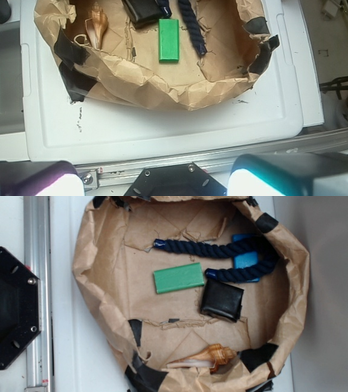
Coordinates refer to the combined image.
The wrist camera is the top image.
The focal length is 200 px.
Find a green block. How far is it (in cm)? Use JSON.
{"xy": [169, 39], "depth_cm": 28.5}
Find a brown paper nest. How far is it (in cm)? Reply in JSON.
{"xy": [147, 85], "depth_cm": 18.5}
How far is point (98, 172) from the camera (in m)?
0.279
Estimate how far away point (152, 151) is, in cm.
28.2
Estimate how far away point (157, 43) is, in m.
0.296
